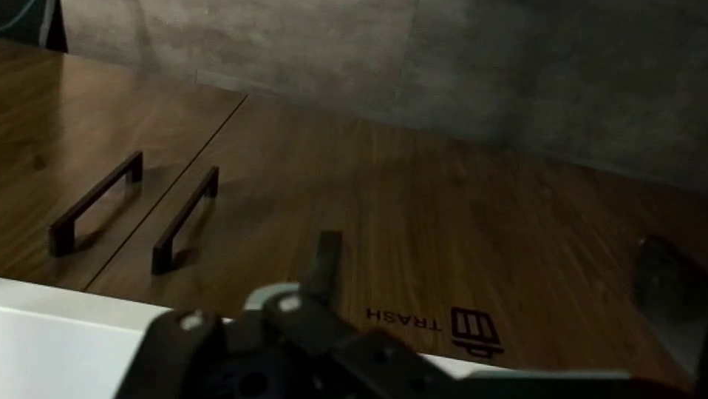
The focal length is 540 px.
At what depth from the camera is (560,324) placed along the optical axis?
62.4 cm

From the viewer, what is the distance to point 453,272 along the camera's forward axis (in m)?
0.686

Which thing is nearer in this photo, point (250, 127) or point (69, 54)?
point (250, 127)

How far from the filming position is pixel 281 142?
0.970 metres

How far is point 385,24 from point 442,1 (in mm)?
129

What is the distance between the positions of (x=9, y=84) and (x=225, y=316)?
0.718 meters

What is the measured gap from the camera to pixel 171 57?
1.220m

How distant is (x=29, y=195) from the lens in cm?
67.3

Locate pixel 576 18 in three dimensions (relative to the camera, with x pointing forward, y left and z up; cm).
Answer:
(112.8, -47.3, 38.5)

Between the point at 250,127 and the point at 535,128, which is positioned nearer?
the point at 250,127

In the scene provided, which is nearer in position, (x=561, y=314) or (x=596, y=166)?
(x=561, y=314)

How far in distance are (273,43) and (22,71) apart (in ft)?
1.564

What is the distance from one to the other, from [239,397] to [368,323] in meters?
0.462

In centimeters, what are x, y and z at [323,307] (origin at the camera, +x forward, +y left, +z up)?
(11.6, 0.6, -2.3)

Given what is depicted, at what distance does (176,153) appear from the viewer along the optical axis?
852 mm

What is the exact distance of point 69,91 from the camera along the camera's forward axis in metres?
1.001

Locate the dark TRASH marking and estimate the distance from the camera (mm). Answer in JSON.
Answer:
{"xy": [475, 326], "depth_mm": 594}

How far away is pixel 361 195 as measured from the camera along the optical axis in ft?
2.764
